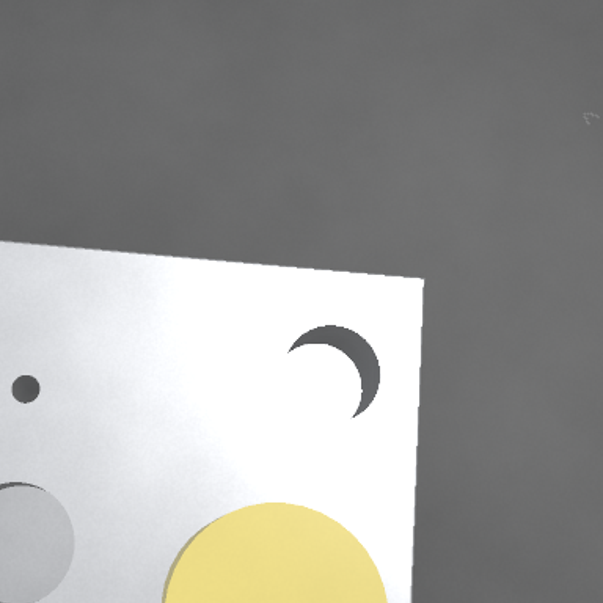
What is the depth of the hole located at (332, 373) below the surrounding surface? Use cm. roughly 3.0 centimeters
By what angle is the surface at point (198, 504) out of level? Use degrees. roughly 0°
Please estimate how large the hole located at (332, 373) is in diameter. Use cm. roughly 2.6 centimeters
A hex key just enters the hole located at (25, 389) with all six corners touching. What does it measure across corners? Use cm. roughly 0.7 centimeters
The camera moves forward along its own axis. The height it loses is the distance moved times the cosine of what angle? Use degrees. roughly 13°
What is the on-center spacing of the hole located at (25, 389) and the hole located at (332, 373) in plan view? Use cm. roughly 8.0 centimeters
